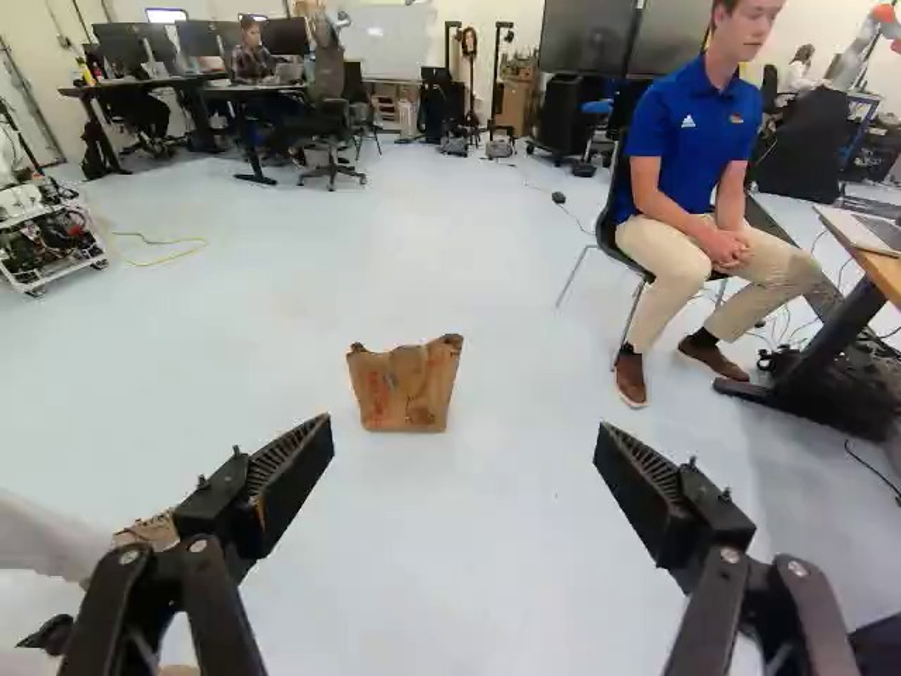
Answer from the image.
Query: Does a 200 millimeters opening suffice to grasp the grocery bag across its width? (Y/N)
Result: N.
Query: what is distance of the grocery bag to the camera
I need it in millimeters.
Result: Around 1038 millimeters.
